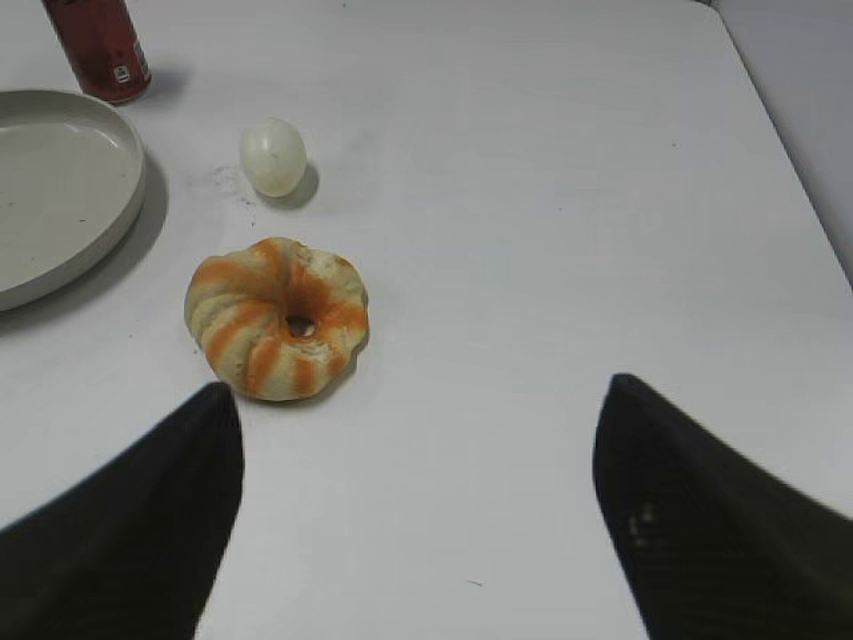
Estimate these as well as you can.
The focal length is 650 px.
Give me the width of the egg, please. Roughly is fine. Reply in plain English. The real width of the egg is roughly 5 cm.
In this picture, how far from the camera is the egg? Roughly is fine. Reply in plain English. Along the camera's viewing axis, the egg is 46 cm out.
